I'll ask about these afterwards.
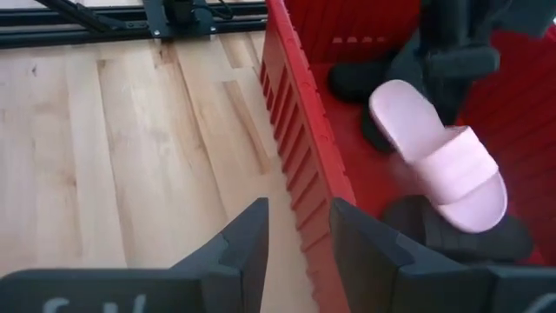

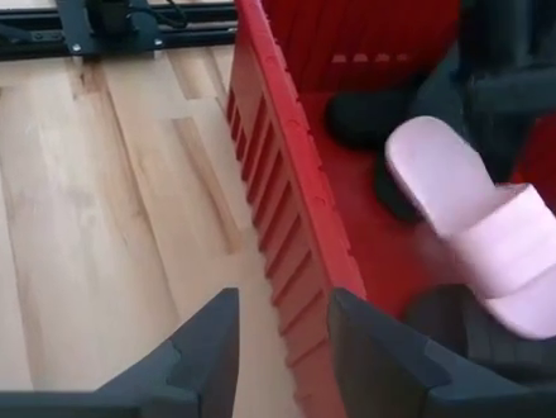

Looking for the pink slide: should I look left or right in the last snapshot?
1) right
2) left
1
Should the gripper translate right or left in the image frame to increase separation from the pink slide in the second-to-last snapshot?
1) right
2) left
2
